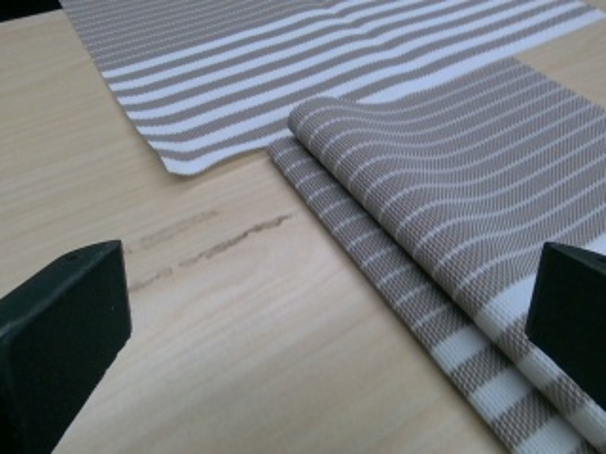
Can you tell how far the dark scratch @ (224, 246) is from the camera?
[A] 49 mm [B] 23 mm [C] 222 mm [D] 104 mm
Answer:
C
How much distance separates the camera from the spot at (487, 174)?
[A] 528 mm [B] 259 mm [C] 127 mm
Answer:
B
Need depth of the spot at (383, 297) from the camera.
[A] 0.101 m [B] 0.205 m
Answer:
B
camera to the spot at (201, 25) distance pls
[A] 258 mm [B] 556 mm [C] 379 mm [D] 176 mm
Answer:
C
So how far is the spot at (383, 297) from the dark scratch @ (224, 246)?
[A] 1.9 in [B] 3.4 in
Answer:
B
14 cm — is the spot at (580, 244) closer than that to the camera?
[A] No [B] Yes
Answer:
A
